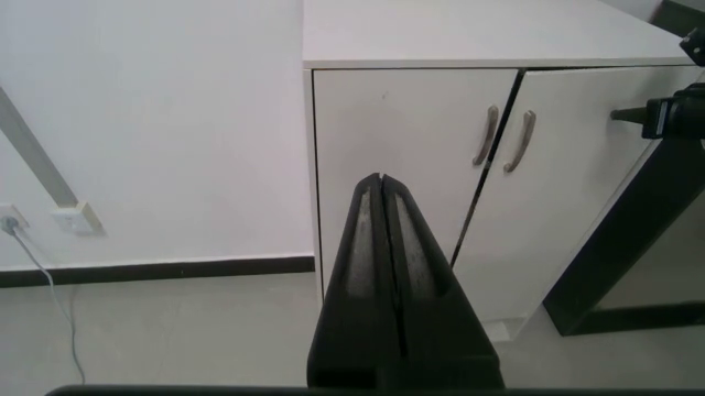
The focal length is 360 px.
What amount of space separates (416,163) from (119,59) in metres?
0.535

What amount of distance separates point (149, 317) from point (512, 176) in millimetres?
929

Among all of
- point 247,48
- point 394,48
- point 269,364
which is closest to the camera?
point 394,48

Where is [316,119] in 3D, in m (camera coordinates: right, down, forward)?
(-0.040, -0.096, 0.409)

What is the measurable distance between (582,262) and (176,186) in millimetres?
938

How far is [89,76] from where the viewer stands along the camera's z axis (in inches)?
24.61

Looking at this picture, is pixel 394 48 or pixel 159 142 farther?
pixel 159 142

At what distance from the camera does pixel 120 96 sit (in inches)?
25.67

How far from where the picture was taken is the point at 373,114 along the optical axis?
41.8 centimetres

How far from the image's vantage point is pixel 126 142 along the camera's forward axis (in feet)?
2.353

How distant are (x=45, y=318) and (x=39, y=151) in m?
0.489

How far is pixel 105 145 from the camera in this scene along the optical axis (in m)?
0.719

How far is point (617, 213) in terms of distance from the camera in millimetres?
725

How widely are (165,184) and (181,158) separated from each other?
8.5cm

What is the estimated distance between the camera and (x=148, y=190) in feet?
2.638

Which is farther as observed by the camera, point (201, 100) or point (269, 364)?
point (269, 364)

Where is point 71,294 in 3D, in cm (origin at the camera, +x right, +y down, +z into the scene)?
(-75.9, 24.4, 97.1)

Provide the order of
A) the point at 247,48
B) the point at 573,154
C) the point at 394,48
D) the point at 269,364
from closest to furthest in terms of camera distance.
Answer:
the point at 394,48 → the point at 573,154 → the point at 247,48 → the point at 269,364

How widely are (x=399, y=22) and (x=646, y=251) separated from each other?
0.631 metres

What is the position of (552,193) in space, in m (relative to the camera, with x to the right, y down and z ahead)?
(0.308, -0.017, 0.554)

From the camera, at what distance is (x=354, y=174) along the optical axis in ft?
1.558

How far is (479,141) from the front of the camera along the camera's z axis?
0.469 metres
